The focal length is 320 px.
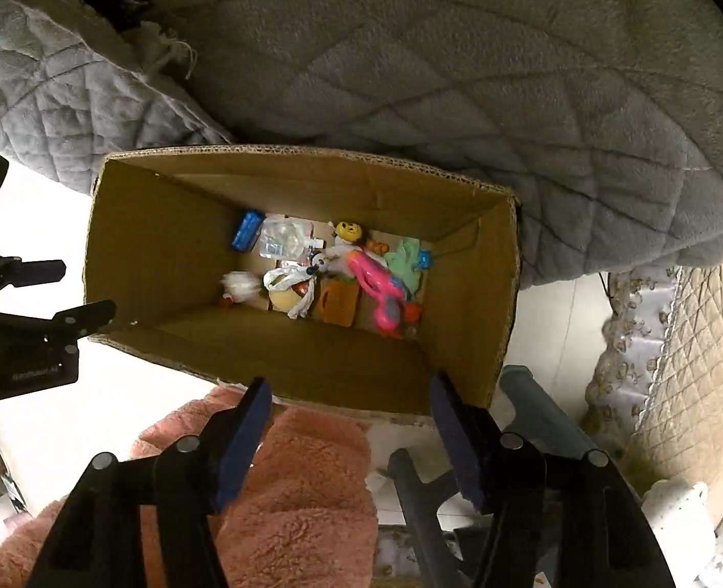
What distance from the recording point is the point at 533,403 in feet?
1.478

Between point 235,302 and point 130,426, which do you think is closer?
point 235,302

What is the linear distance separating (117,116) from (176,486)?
0.842ft

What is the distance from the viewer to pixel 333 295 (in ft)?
1.868

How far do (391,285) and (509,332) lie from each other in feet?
1.143

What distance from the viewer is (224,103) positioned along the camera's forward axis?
0.159 m

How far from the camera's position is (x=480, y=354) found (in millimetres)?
245

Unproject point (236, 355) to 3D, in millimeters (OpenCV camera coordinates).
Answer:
(-119, 58, 281)

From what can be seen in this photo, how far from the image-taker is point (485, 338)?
23.8cm

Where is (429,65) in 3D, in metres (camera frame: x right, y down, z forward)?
(0.029, -0.096, 0.104)

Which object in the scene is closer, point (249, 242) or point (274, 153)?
point (274, 153)

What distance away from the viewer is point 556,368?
23.18 inches

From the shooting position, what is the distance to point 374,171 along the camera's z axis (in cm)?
22.6

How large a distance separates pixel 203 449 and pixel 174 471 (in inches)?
0.46

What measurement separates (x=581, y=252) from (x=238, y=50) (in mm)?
249

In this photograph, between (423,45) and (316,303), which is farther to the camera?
(316,303)

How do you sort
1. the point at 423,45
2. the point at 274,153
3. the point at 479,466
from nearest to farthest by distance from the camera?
the point at 479,466, the point at 423,45, the point at 274,153

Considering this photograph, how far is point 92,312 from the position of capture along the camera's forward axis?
0.455 ft

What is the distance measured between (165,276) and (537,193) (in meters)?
0.428

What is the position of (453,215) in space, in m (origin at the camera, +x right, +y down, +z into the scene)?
(0.096, -0.082, 0.313)

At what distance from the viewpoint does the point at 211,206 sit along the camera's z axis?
448 mm

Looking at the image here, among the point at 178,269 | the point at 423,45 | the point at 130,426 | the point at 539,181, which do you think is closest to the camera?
the point at 423,45

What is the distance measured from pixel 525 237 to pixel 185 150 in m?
0.300
